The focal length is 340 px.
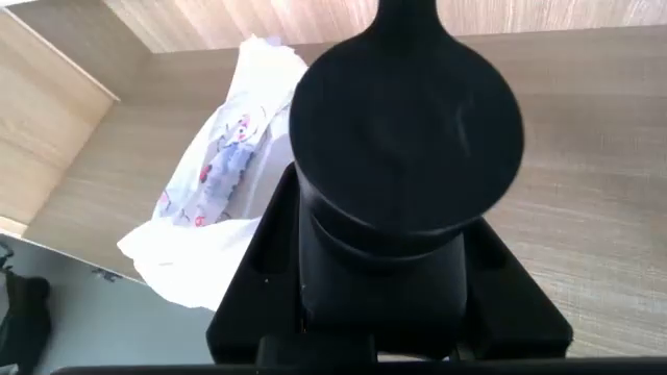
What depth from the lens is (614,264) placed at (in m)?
0.292

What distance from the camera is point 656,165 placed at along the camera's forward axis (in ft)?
1.034

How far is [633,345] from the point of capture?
26.5 centimetres

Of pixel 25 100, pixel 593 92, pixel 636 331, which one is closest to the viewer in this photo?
pixel 636 331

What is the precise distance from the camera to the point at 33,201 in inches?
24.41

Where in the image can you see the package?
[223,161]

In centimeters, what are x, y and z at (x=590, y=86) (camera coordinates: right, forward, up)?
(28.9, 36.9, 10.7)

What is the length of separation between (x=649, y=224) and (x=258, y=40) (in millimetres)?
436

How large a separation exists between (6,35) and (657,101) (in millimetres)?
919

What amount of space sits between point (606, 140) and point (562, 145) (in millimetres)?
40

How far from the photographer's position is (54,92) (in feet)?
2.056

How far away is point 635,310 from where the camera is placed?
0.273 metres

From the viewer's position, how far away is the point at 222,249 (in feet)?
1.113

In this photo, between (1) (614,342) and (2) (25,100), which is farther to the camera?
(2) (25,100)

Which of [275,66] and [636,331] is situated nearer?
[636,331]

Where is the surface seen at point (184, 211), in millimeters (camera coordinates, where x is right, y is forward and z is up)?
(-194, 442, -39)

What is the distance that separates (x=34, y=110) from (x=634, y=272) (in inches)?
35.04

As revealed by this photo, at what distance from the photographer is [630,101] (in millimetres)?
348
